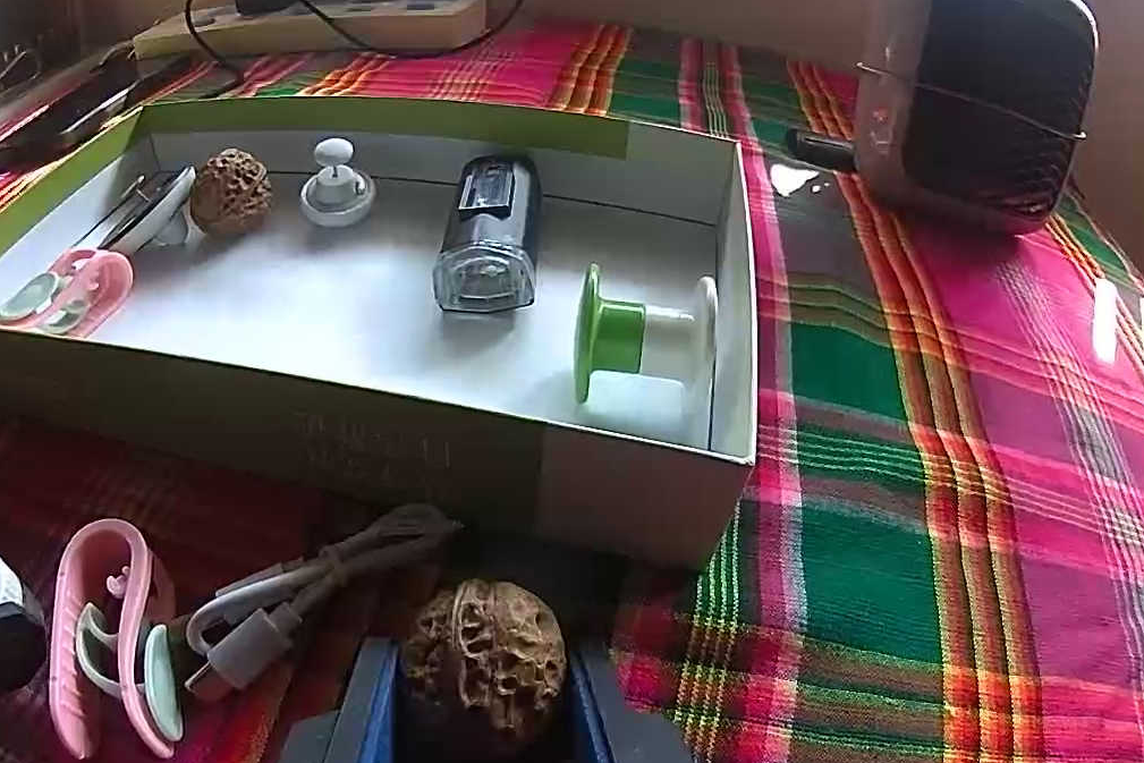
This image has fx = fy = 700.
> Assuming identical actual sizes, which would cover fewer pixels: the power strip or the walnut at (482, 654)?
the power strip
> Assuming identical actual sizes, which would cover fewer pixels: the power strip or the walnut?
the power strip
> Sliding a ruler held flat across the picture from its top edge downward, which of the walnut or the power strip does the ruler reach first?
the power strip
